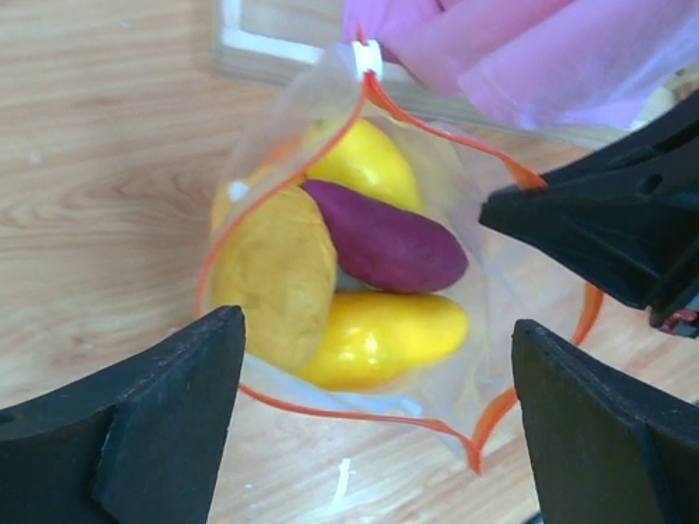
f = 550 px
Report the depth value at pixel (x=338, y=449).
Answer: About 433mm.
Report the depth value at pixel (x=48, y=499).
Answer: About 65mm.
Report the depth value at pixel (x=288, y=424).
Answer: About 422mm.
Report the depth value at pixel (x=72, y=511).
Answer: About 70mm.
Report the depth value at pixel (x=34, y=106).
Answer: About 392mm.
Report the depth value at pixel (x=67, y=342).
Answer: About 377mm.
